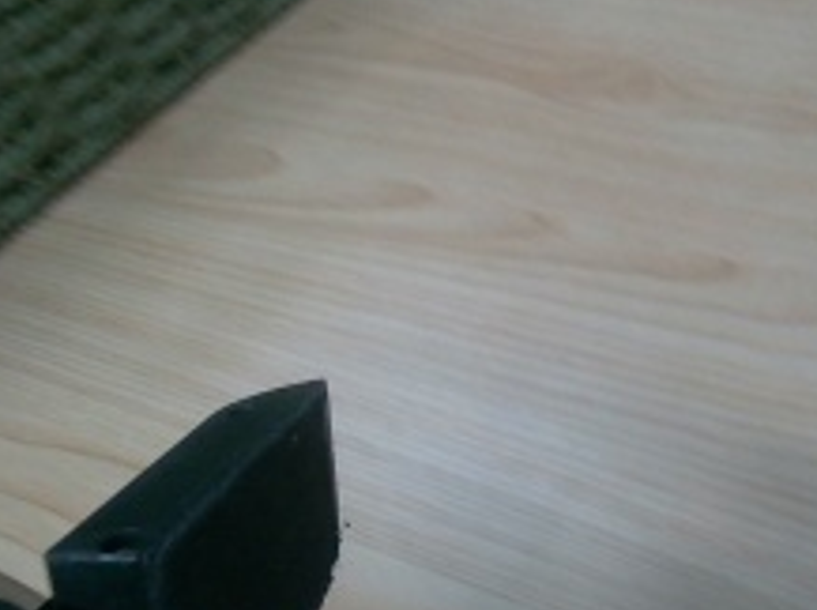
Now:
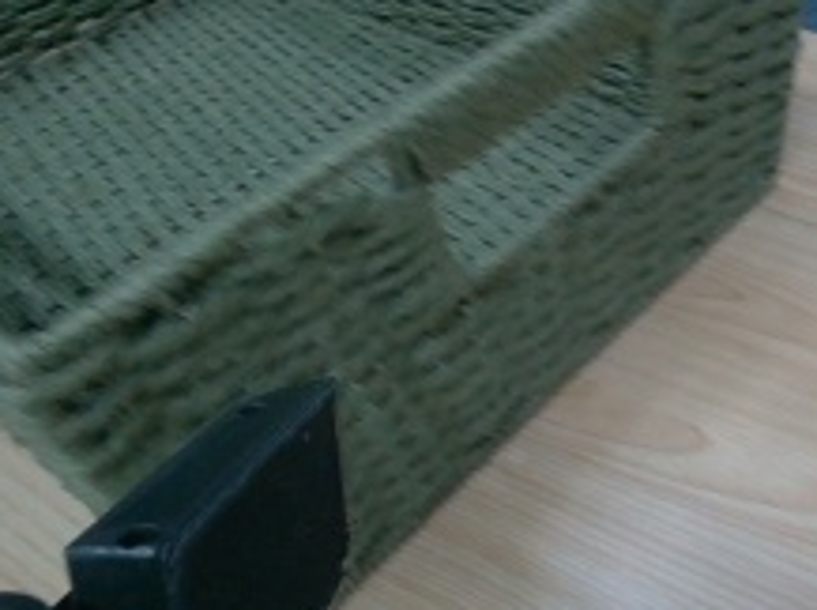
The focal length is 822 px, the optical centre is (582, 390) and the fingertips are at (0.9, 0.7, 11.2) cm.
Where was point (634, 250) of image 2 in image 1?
out of view
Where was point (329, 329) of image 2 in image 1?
out of view
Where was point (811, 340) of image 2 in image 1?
[405, 57]
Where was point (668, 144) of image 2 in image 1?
out of view
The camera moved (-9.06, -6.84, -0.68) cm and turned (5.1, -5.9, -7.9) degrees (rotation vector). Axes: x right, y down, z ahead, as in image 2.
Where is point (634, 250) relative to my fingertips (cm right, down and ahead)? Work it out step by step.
Match in image 1: out of view, so can't triangulate
Estimated depth ≈ 26.1 cm
Right of the camera = (x - centre x) · depth / focal length = (634 - 582) · 26.1 / 822 = 1.7 cm
Down from the camera = (y - centre y) · depth / focal length = (250 - 390) · 26.1 / 822 = -4.4 cm
Offset = (right, down, depth) - fingertips = (1.7, -4.4, 26.1) - (0.9, 0.7, 11.2) = (0.8, -5.1, 14.9) cm
Between the fingers? no
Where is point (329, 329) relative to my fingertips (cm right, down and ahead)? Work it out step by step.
Match in image 1: out of view, so can't triangulate
Estimated depth ≈ 17.7 cm
Right of the camera = (x - centre x) · depth / focal length = (329 - 582) · 17.7 / 822 = -5.4 cm
Down from the camera = (y - centre y) · depth / focal length = (329 - 390) · 17.7 / 822 = -1.3 cm
Offset = (right, down, depth) - fingertips = (-5.4, -1.3, 17.7) - (0.9, 0.7, 11.2) = (-6.3, -2.0, 6.5) cm
Between the fingers? no
